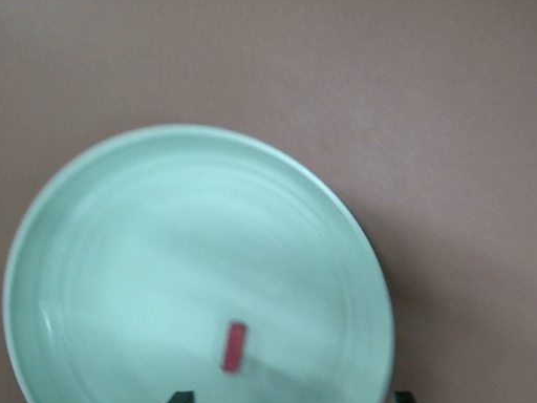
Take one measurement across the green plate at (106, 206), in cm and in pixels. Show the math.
Real size ≈ 19.5 cm
Edges: (3, 312), (391, 312)
Apparent size = 391 - 3 = 388 px
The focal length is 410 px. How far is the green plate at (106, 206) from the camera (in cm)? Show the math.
Distance = focal length · real size / apparent size = 410 · 19.5 / 388 = 20.6 cm
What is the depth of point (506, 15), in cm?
19.0
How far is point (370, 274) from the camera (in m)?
0.192
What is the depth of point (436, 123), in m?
0.200
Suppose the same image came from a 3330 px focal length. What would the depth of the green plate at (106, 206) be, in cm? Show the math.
Distance = focal length · real size / apparent size = 3330 · 19.5 / 388 = 167.4 cm
